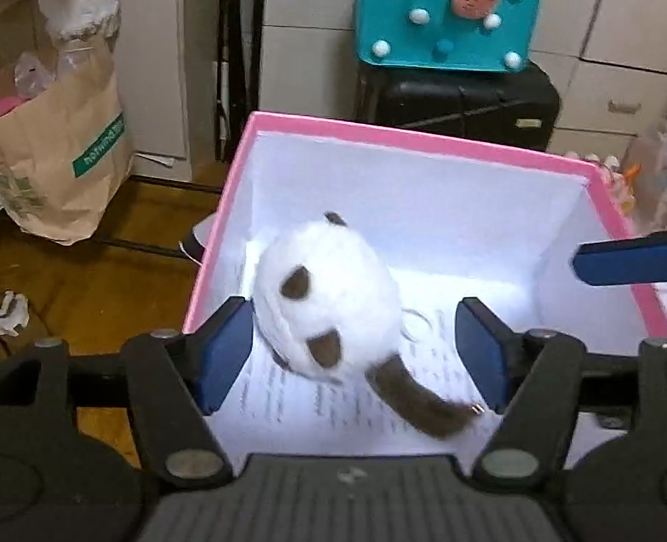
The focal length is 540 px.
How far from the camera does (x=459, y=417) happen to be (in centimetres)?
28.5

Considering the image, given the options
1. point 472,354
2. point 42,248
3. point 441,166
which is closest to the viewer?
point 472,354

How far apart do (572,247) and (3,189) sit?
3.181 feet

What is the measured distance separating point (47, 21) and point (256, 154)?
894 millimetres

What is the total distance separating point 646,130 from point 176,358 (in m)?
1.41

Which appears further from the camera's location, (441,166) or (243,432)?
(441,166)

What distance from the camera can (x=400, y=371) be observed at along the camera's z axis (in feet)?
0.97

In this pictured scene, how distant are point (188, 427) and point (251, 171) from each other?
0.24 m

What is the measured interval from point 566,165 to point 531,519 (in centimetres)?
28.0

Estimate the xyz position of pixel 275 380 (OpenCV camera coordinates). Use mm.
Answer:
(-32, 62, 297)

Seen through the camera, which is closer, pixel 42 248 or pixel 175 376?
pixel 175 376

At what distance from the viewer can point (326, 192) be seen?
1.027ft

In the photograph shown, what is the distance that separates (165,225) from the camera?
1243mm

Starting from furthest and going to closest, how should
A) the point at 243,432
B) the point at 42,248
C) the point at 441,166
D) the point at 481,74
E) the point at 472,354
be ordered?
the point at 42,248
the point at 481,74
the point at 441,166
the point at 243,432
the point at 472,354

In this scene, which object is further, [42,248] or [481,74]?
[42,248]

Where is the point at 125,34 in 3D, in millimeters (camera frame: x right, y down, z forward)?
(-469, -509, 1046)

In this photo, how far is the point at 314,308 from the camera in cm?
25.9

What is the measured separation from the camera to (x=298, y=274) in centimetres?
26.0

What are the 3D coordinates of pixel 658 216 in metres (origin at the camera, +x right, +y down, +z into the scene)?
(0.823, -0.109, 1.182)

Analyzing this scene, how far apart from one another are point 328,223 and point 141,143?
112.8cm

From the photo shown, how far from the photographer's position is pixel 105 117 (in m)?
0.97

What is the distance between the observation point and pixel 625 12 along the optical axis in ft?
3.11

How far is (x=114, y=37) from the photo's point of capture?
1.06m
